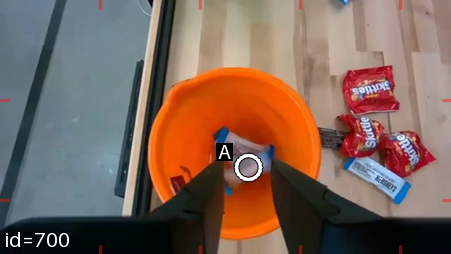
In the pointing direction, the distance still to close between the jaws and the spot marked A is 17 cm.
